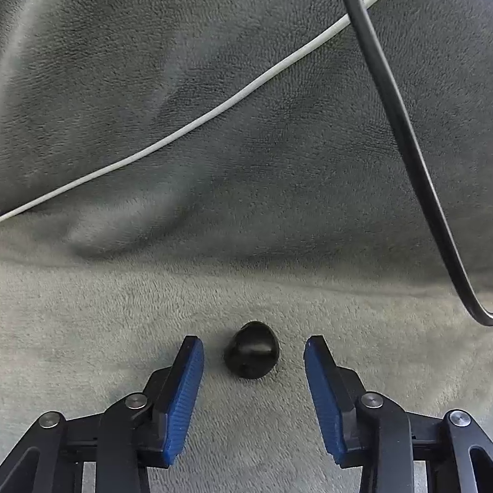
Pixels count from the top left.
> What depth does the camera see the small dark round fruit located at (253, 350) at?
12 centimetres
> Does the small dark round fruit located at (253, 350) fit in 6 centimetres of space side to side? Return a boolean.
true
